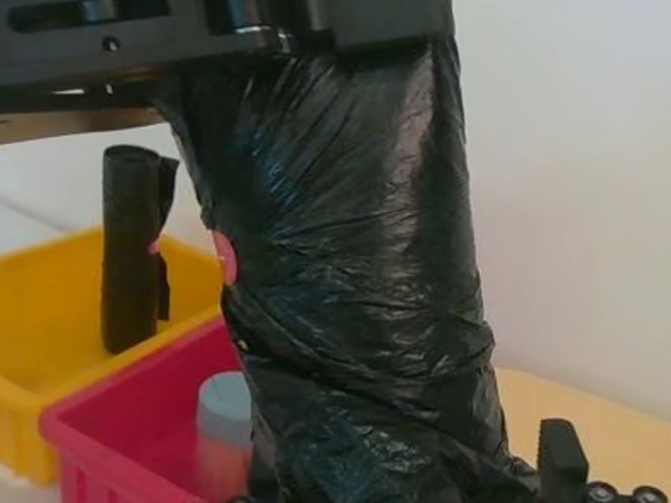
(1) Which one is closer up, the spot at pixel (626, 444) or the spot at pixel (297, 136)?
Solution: the spot at pixel (297, 136)
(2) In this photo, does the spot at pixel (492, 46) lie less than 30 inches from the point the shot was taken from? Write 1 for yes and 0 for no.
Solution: 1
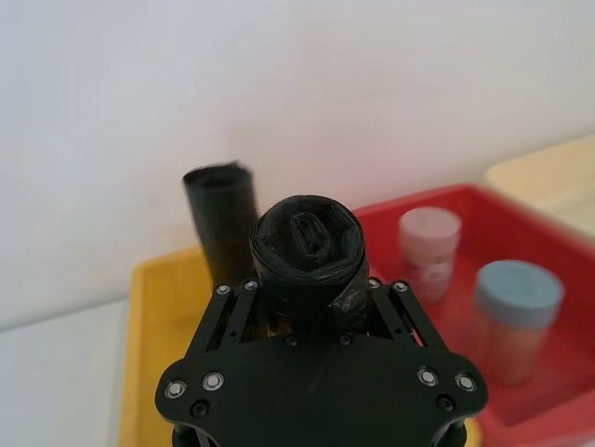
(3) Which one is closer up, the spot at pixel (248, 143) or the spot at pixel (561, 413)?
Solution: the spot at pixel (561, 413)
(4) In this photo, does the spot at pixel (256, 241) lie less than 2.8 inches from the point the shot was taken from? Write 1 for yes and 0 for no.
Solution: 0
